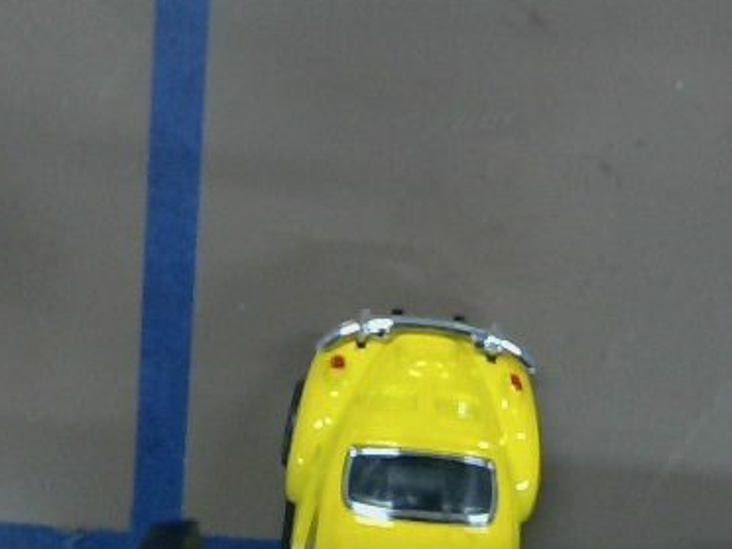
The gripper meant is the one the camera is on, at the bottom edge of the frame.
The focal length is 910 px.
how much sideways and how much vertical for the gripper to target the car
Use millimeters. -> left by 11 mm; up by 17 mm
